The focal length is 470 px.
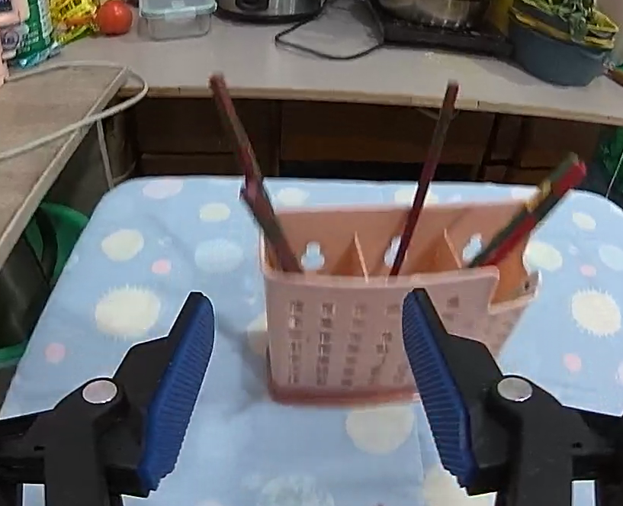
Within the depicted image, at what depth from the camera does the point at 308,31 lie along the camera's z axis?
870 millimetres

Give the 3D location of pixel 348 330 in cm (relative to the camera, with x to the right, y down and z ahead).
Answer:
(2.2, 4.8, 28.6)

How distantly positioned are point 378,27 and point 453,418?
3.018 ft

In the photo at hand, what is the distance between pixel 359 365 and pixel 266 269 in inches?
4.19

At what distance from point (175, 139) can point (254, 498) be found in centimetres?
71.7

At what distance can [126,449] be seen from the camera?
72mm

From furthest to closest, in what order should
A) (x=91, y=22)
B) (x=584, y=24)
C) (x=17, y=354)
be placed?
1. (x=91, y=22)
2. (x=584, y=24)
3. (x=17, y=354)

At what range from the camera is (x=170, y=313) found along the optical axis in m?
0.407

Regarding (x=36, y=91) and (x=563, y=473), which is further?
(x=36, y=91)

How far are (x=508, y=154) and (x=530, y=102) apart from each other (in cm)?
21.8

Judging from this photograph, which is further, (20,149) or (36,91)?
(36,91)

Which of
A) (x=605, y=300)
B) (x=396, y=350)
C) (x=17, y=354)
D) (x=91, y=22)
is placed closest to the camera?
(x=396, y=350)

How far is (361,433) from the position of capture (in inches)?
13.15

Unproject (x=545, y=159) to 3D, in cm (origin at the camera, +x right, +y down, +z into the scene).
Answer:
(51.4, -18.8, 92.2)

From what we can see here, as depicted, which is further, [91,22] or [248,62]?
[91,22]

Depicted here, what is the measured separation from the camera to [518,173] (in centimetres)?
94.7

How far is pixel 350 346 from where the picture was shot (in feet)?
0.985

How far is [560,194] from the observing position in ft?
0.747

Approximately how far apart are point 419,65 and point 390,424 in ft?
2.160

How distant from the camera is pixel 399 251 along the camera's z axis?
31.2cm

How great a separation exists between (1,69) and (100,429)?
2.420ft

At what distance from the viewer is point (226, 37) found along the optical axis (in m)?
0.826

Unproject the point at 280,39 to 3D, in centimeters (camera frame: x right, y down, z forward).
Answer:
(-5.8, -40.5, 82.7)
